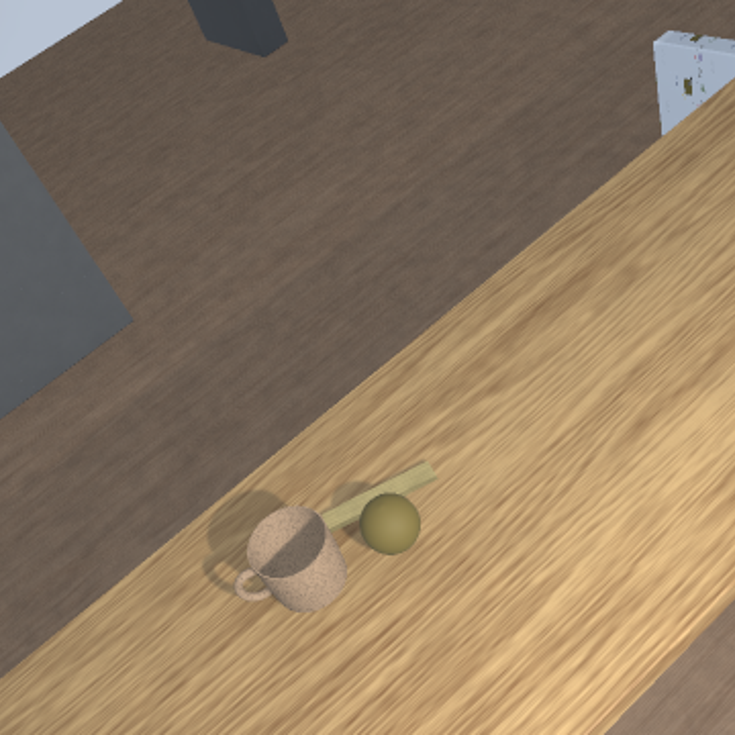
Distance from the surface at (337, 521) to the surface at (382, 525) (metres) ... 0.102
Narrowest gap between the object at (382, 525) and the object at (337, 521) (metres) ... 0.025
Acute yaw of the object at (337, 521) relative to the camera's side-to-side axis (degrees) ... 21
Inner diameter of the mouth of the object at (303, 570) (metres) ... 0.088
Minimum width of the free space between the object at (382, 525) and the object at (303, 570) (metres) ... 0.029
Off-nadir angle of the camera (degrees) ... 48
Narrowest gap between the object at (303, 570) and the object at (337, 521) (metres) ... 0.016
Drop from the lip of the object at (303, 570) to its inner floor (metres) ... 0.072
